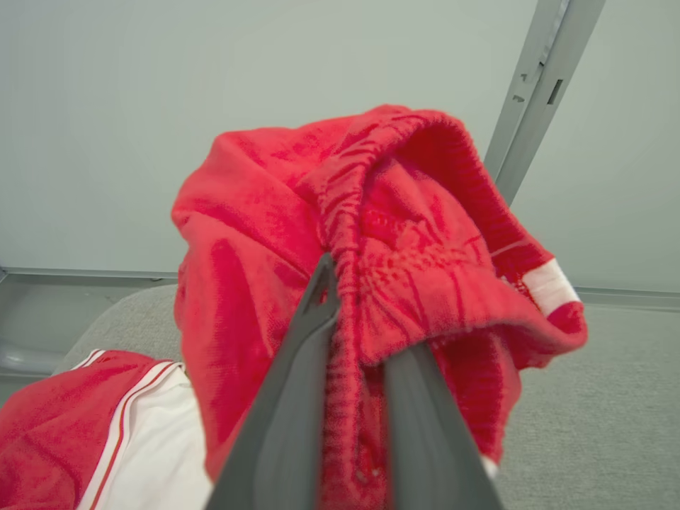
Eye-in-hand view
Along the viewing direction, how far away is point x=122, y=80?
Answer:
About 48.0 cm.
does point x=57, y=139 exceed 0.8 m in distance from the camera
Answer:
no
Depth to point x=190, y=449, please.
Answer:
Somewhere near 23.4 cm.
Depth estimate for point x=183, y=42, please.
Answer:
Looks like 43.9 cm.
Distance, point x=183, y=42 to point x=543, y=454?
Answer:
It comes to 58.4 cm.
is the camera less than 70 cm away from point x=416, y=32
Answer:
yes
